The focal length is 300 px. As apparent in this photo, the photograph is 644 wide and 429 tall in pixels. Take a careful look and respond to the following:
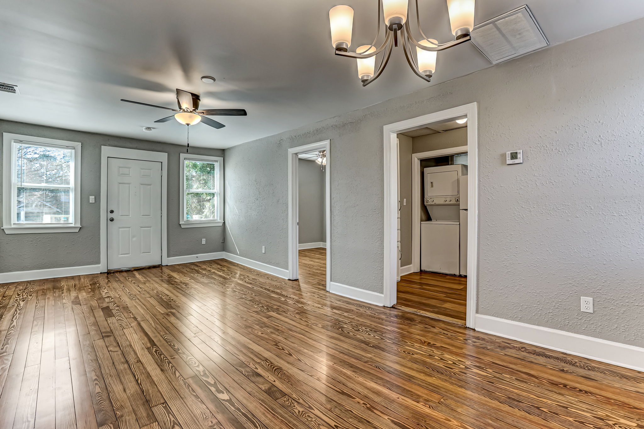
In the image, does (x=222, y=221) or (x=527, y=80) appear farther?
(x=222, y=221)

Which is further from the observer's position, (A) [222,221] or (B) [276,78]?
(A) [222,221]

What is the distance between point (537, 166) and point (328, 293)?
9.27ft

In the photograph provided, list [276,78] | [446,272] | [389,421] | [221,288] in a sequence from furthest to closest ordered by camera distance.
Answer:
[446,272], [221,288], [276,78], [389,421]

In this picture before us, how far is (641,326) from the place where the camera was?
212cm

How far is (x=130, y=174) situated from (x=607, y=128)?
6.69 metres

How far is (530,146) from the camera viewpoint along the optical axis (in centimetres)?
255

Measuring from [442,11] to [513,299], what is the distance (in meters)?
2.36

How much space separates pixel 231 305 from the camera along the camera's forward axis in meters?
3.62

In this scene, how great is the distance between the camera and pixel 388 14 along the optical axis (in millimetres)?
1374

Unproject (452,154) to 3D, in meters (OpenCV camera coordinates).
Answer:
(2.18, -1.01, 5.00)

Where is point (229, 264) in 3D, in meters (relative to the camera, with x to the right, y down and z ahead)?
(-1.91, 1.04, 6.21)

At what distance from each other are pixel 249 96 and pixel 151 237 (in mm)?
3946

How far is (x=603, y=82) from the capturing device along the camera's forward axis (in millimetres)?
2240

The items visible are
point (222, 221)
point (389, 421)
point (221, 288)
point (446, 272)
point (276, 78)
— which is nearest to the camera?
point (389, 421)

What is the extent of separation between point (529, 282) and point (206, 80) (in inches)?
139

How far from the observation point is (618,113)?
7.18 ft

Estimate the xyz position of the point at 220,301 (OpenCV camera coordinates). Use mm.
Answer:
(-1280, 1099, 3797)

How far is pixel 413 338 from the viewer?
106 inches

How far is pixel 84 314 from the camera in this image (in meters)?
3.30

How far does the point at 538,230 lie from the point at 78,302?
16.6ft

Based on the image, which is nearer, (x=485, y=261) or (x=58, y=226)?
(x=485, y=261)

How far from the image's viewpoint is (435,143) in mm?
5219
